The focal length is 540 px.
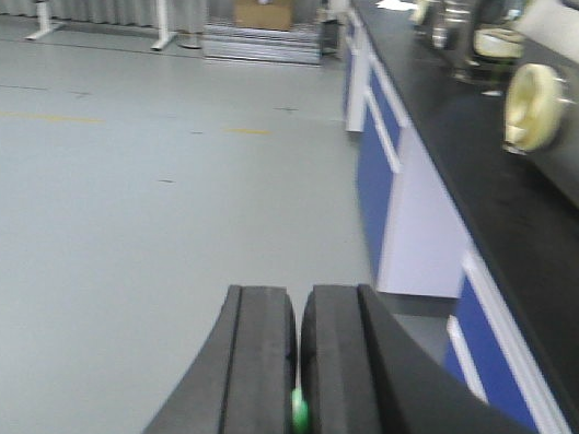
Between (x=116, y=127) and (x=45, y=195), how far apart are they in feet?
2.588

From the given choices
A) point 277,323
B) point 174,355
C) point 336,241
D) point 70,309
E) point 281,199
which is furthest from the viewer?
point 281,199

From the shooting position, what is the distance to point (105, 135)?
2841 mm

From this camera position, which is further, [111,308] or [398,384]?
[111,308]

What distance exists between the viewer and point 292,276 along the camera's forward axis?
189.9 cm

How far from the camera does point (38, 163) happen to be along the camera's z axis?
8.222ft

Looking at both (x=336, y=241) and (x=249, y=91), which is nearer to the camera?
(x=336, y=241)

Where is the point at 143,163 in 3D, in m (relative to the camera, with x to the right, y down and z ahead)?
(-0.694, -0.257, 2.583)

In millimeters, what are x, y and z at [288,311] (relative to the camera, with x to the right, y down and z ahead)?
(0, 18, 107)

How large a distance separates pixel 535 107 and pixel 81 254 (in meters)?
1.579

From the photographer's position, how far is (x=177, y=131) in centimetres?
294.0

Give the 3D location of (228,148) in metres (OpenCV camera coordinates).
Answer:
(-0.319, -0.360, 2.802)

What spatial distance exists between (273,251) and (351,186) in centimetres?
67.3

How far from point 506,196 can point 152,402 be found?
1.002m

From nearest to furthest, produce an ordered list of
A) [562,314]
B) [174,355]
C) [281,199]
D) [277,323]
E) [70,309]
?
[277,323]
[562,314]
[174,355]
[70,309]
[281,199]

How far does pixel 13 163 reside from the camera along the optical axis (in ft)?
8.165

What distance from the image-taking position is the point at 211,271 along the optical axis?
6.209 feet

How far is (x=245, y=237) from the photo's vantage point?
2.084 meters

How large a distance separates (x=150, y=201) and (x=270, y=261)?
0.642m

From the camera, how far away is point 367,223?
200.7 cm

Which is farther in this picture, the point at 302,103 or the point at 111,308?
the point at 302,103

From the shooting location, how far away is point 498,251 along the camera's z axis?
759 mm

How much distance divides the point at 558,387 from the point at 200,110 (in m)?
2.930
